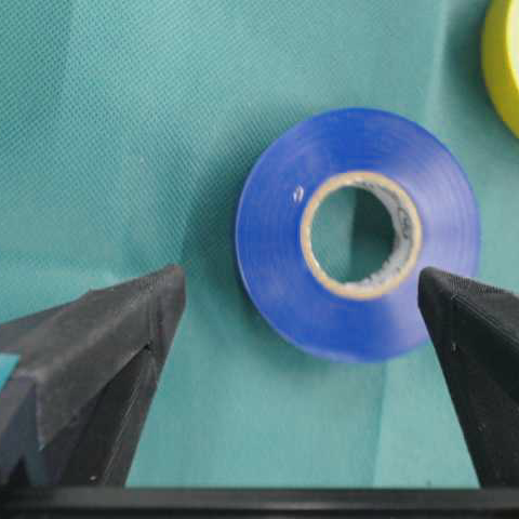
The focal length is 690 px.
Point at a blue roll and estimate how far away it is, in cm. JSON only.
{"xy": [368, 319], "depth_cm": 20.3}
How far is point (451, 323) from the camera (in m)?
0.147
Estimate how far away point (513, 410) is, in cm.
13.0
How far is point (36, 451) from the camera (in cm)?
9.2
